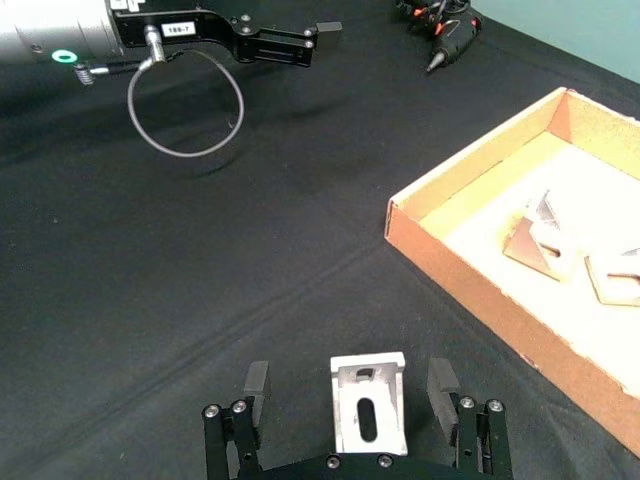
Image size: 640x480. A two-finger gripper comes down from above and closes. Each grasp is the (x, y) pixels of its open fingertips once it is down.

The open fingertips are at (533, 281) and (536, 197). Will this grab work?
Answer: Yes

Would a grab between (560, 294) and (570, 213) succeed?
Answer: No

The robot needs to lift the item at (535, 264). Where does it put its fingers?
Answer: [[523, 195], [529, 283]]

